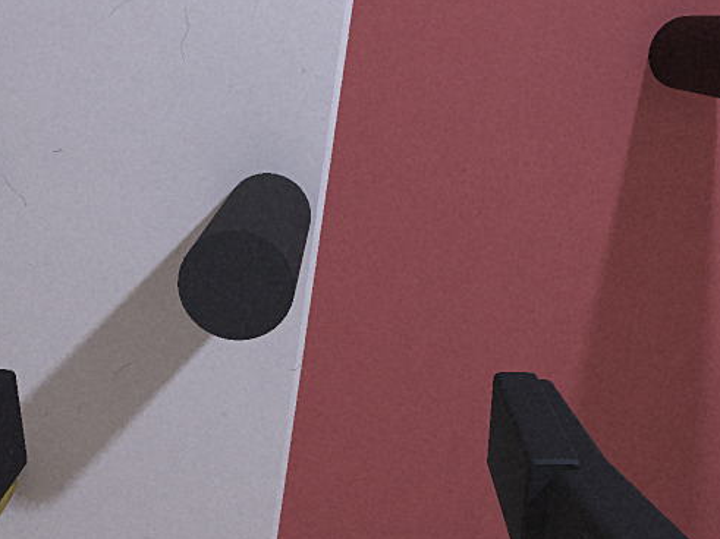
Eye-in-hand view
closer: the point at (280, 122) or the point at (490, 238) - the point at (280, 122)
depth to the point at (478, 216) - 40 inches
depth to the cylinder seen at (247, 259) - 7 inches
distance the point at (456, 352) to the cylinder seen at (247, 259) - 37 inches
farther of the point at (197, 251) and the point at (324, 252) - the point at (324, 252)
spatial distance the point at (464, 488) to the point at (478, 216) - 17 inches
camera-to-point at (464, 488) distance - 46 inches
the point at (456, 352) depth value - 43 inches
